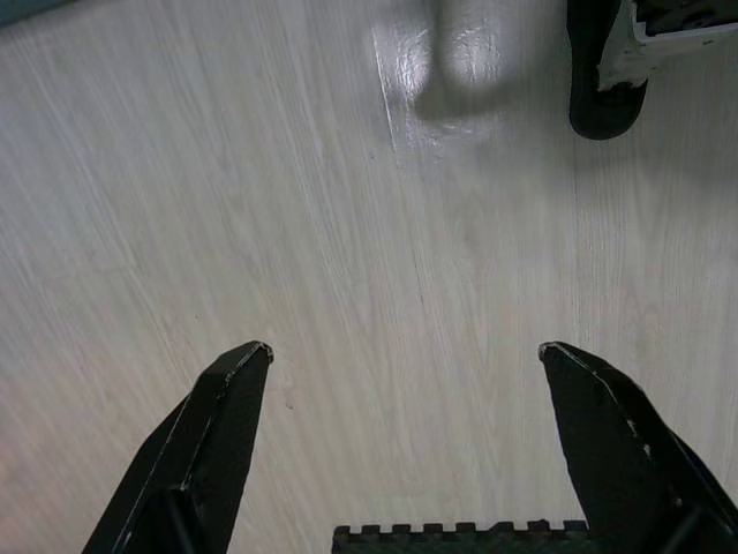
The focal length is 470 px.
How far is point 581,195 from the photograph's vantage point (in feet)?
1.77

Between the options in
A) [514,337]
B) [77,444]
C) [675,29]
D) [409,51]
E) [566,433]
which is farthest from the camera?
[77,444]

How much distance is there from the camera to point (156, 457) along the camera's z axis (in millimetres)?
71

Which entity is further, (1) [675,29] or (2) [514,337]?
(2) [514,337]

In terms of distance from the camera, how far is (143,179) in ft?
1.90

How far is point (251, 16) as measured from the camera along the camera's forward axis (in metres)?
0.49

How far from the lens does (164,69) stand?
20.45 inches

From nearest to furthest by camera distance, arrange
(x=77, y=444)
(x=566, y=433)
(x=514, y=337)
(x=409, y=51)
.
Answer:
(x=566, y=433), (x=409, y=51), (x=514, y=337), (x=77, y=444)

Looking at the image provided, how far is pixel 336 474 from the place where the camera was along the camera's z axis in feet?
2.52

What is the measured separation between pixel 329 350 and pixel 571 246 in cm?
34.5

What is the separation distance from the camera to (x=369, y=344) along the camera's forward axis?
653 mm

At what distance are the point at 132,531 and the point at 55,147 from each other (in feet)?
2.13

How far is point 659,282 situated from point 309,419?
0.52 metres

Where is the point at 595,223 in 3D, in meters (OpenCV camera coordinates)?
(0.262, -0.065, 0.551)

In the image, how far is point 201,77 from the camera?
519mm

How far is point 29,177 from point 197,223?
22.4cm

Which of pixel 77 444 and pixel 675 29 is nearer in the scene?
pixel 675 29

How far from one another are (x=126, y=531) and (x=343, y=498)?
0.79 metres

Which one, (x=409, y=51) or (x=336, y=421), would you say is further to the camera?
(x=336, y=421)

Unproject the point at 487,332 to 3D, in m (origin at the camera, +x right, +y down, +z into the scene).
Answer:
(0.152, 0.072, 0.625)

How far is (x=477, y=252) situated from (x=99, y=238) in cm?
49.4

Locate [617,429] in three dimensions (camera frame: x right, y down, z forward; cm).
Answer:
(4.2, 2.6, 8.1)

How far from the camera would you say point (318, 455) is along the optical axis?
2.482ft
